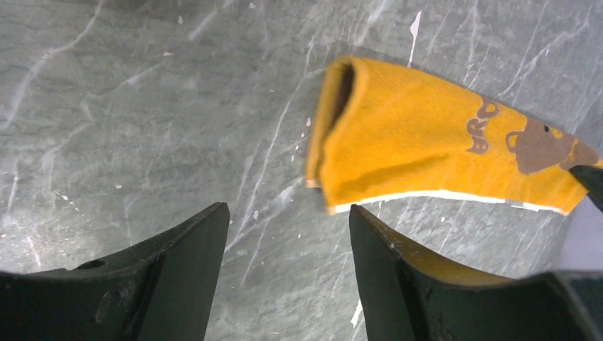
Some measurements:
27 centimetres forward along the gripper axis — would that still leave it short of the yellow towel at (413, 138)? True or false?
=> False.
How far apart sideways are the gripper tips and the yellow towel at (413, 138), and in what direction? Roughly is fine. Spell it out.
=> Eleven centimetres right.
